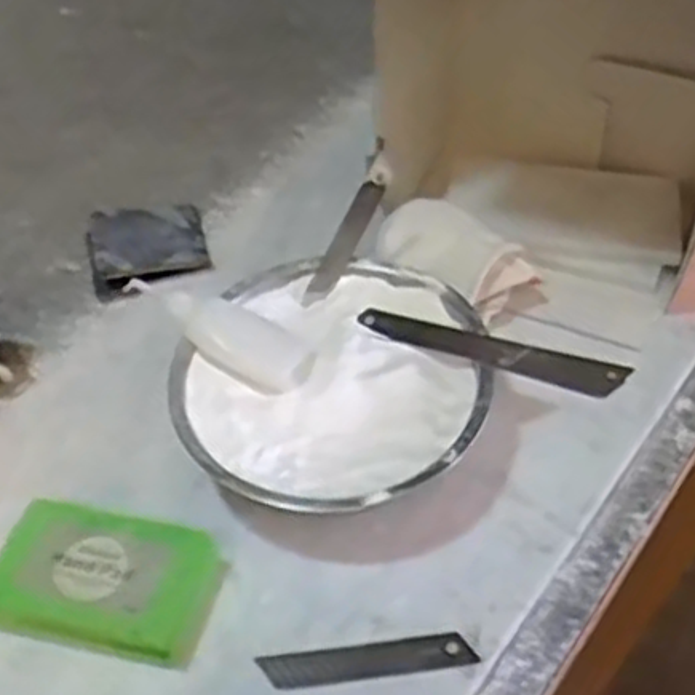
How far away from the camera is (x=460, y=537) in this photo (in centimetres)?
54.3

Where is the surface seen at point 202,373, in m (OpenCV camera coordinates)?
(-0.076, 0.013, 0.557)

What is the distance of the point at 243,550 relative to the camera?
0.539 meters

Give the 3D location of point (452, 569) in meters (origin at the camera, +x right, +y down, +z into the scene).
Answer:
(0.054, 0.113, 0.532)

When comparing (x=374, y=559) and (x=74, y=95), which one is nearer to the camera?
(x=374, y=559)

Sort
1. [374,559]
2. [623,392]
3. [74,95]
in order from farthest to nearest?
[74,95]
[623,392]
[374,559]

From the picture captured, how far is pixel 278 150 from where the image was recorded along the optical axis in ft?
2.544

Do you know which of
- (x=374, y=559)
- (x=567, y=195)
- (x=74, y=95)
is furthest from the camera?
(x=74, y=95)

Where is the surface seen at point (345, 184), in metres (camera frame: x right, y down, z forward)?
(-0.001, -0.111, 0.713)

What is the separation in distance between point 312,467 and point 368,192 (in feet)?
0.541

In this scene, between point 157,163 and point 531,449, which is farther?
point 157,163

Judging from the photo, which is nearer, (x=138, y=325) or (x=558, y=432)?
(x=558, y=432)

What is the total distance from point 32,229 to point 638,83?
0.416m

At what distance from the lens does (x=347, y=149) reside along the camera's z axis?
75.4 centimetres

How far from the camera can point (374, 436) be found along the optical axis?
532 mm

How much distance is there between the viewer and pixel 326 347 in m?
0.571

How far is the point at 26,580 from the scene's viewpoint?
50.5cm

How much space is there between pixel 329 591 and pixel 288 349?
0.422 ft

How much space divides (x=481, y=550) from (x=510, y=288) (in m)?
0.171

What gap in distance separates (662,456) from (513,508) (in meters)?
0.099

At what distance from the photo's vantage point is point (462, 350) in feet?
1.840

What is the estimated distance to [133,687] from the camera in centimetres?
49.0

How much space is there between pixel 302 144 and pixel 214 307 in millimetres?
252
